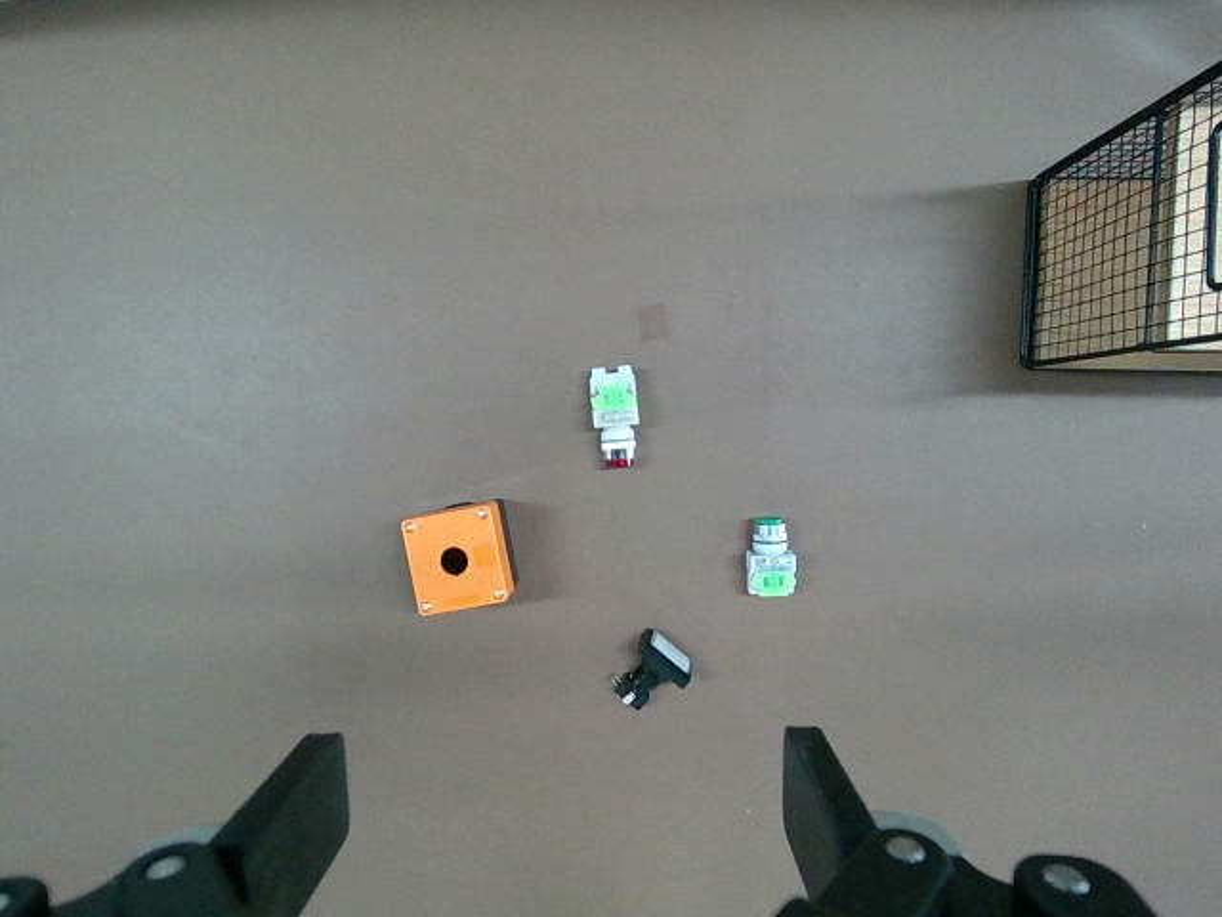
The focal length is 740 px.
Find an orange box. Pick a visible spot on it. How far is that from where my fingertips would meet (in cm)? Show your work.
Where the fingertips would meet: pixel (570, 746), depth ≈ 16.4 cm
Orange box: pixel (461, 549), depth ≈ 58.1 cm
Forward = object depth - fingertip depth = 58.1 - 16.4 = 41.7 cm
Right of the fingertips ≈ -11.2 cm
Down from the fingertips ≈ 0.2 cm
Distance = √(forward² + right² + down²) = √(41.7² + (-11.2)² + 0.2²) = 43.2 cm
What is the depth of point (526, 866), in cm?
65.7
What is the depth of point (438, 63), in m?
0.612
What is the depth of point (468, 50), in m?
0.611
